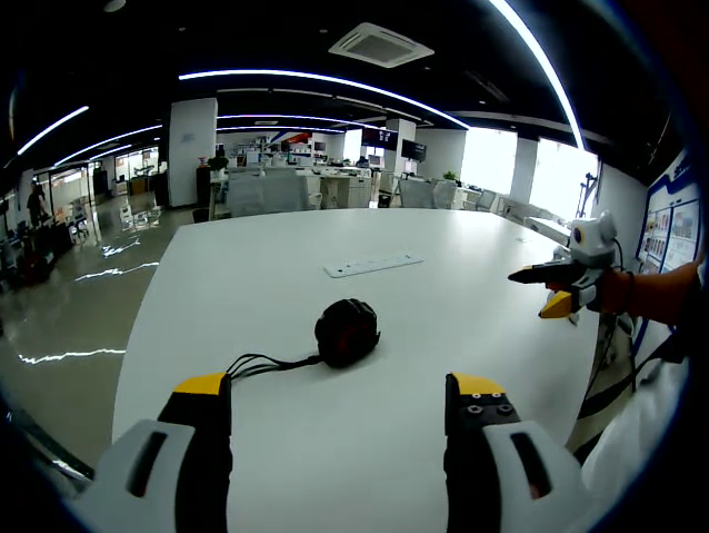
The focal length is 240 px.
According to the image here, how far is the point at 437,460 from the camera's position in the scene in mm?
184

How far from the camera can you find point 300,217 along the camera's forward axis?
0.956 metres

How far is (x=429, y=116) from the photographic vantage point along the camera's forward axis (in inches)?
230.39

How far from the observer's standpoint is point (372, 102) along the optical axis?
5173 mm

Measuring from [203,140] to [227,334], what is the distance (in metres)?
5.332

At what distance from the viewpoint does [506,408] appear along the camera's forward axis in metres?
0.067

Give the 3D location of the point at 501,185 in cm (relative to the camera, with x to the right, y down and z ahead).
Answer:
(386.7, -212.3, 498.3)

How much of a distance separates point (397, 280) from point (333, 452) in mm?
410

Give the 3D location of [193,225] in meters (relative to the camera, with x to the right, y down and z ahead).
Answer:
(-0.671, -0.175, 0.804)

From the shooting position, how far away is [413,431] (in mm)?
223

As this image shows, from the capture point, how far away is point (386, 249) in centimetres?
72.2

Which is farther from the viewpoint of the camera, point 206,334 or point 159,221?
point 159,221

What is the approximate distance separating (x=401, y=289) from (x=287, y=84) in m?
5.399

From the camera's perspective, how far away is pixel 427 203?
5.893ft

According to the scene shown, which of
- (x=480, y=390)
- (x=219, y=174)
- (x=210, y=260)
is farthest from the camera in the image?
(x=219, y=174)

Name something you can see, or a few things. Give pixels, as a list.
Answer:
- windows [556, 170]
- dark ceiling [220, 33]

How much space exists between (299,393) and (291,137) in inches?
251.11

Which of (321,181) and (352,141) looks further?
(352,141)
